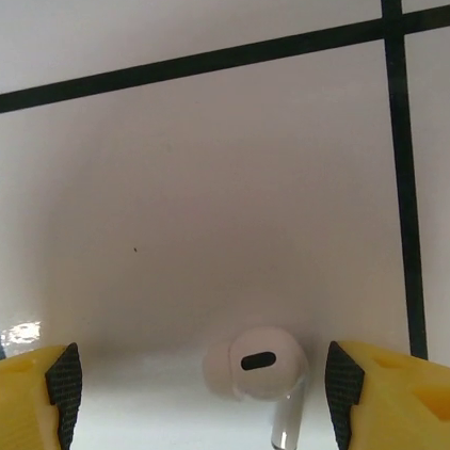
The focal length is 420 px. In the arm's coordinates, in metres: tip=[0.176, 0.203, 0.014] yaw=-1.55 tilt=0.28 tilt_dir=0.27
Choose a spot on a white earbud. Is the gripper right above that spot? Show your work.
White earbud: pixel (262, 366)
Going straight down, the gripper lands at: (203, 350)
Gap right in the image ≈ 0.014 m
Gap up in the image ≈ 0.000 m
Image right, in the arm's axes = (cos(yaw), sin(yaw)) = (cos(-1.55), sin(-1.55)) = (0.021, -1.000)
Image up, in the arm's axes = (-sin(yaw), cos(yaw)) = (1.000, 0.021)
Move = gap right × image right + gap up × image up = 0.014 × (0.021, -1.000) + 0.000 × (1.000, 0.021) = (0.000, -0.014) m
Target = tip + move = (0.176, 0.203) + (0.000, -0.014) = (0.176, 0.189) m
Length of the move = √(0.000² + (-0.014)²) = 0.014 m
Lined up (within 0.02 m)? 0.014 < 0.02, so yes
